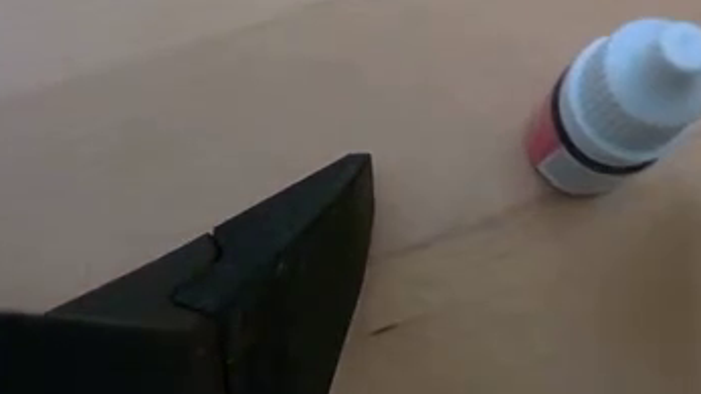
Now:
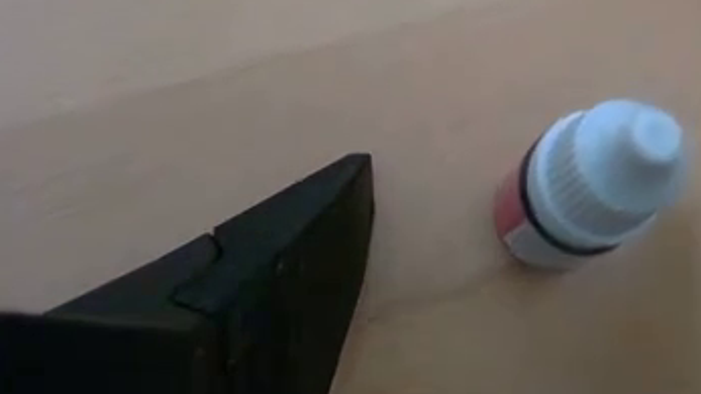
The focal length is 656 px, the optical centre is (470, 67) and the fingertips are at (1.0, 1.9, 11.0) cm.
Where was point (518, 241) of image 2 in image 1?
[551, 168]
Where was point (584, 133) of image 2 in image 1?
[614, 54]
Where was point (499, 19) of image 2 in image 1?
out of view
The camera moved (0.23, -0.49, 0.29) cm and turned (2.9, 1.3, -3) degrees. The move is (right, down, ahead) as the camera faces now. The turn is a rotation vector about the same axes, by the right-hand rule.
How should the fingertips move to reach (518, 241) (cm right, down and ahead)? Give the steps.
Same point in image 1: (551, 168)
Lens distortion: small
With the camera's turn undone = (551, 168) rotated by (-2.9, -1.3, 3) degrees = (530, 206)
Disparity in y = 206 − 241 = -35 px
Pixels from centre = 206 − 67 = 139 px
Depth = (focal length × move down − pixels from centre × move ahead) ÷ disparity = (656 × (-0.49) − 139 × 0.29) ÷ (-35) = (-321.44 − 40.31) ÷ (-35) = -361.75 ÷ (-35) = 10.3 cm
Right of the camera = (x − centre x) × depth ÷ focal length = (518 − 470) × 10.3 ÷ 656 = 0.8 cm
Down from the camera = (y − centre y) × depth ÷ focal length = (241 − 67) × 10.3 ÷ 656 = 2.7 cm
Offset = (right, down, depth) − fingertips = (0.8, 2.7, 10.3) − (1.0, 1.9, 11.0) = (-0.2, 0.8, -0.7) cm
Between the fingers? yes
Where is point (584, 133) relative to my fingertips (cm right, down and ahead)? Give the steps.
Same point in image 1: (614, 54)
Lens distortion: small
With the camera's turn undone = (614, 54) rotated by (-2.9, -1.3, 3) degrees = (598, 94)
Disparity in y = 94 − 133 = -39 px
Pixels from centre = 94 − 67 = 27 px
Depth = (focal length × move down − pixels from centre × move ahead) ÷ disparity = (656 × (-0.49) − 27 × 0.29) ÷ (-39) = (-321.44 − 7.83) ÷ (-39) = -329.27 ÷ (-39) = 8.4 cm
Right of the camera = (x − centre x) × depth ÷ focal length = (584 − 470) × 8.4 ÷ 656 = 1.5 cm
Down from the camera = (y − centre y) × depth ÷ focal length = (133 − 67) × 8.4 ÷ 656 = 0.8 cm
Offset = (right, down, depth) − fingertips = (1.5, 0.8, 8.4) − (1.0, 1.9, 11.0) = (0.5, -1.1, -2.6) cm
Between the fingers? no
